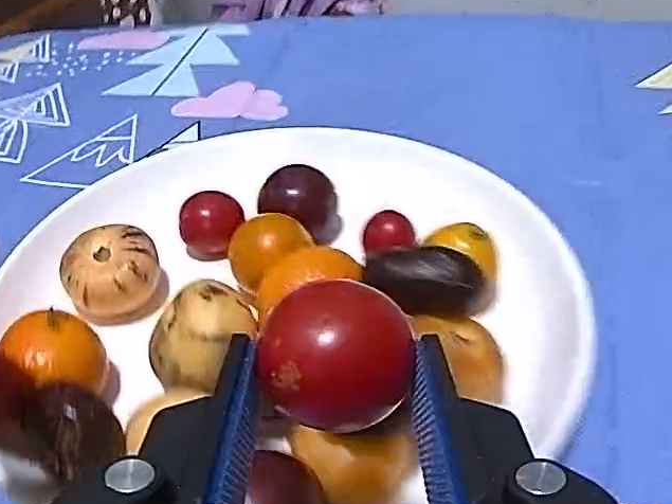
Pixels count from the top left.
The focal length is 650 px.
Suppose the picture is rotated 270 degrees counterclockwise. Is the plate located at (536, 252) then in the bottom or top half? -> Bottom.
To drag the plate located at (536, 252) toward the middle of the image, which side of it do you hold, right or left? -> Left.
